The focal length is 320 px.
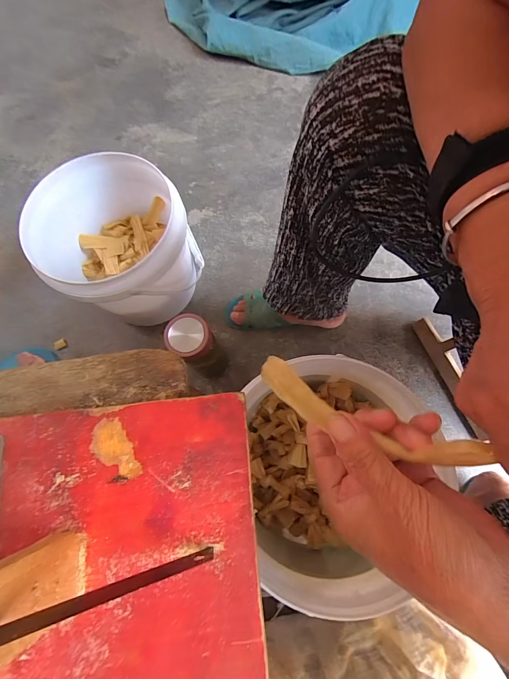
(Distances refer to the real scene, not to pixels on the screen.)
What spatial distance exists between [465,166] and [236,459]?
0.212 m

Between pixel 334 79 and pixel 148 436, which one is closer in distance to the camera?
pixel 148 436

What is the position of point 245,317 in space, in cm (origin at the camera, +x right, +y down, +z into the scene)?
(-1.8, -4.4, 65.2)

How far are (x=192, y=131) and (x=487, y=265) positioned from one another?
0.886 metres

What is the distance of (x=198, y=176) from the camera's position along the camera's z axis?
0.795 m

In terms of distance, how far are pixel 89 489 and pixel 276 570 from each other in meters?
0.279

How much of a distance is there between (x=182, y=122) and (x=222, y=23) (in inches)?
11.43

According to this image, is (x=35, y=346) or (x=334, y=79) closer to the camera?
(x=334, y=79)

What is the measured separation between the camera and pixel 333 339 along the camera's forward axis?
659mm

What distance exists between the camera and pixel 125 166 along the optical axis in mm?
557

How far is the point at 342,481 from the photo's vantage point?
0.208 m

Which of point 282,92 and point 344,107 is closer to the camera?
point 344,107

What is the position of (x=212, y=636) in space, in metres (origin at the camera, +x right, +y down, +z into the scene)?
(-0.021, 0.146, 0.159)

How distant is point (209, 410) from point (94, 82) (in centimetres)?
108.0

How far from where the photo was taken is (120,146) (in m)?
0.840

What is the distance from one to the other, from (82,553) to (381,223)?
1.176 ft

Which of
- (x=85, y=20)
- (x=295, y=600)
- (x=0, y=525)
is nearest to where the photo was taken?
(x=0, y=525)

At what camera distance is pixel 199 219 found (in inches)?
30.05

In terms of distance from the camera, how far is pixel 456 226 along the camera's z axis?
191mm

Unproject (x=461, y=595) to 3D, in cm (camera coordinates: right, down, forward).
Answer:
(9.2, 11.4, 14.4)

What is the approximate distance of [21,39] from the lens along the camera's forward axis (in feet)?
3.090

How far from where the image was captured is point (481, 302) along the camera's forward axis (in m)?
0.181

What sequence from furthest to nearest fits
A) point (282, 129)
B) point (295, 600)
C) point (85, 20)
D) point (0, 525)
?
point (85, 20) > point (282, 129) > point (295, 600) > point (0, 525)
